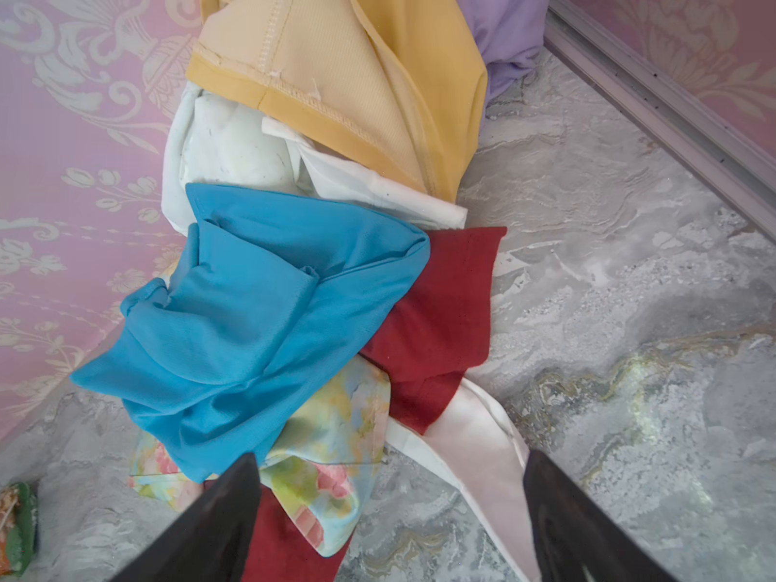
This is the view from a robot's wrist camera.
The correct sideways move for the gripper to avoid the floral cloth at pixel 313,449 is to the right.
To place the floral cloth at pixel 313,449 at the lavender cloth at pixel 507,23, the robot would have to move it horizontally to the right in the image.
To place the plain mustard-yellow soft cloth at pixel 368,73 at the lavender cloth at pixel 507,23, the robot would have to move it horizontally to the right in the image.
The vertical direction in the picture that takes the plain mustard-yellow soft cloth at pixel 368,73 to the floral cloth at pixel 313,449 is down.
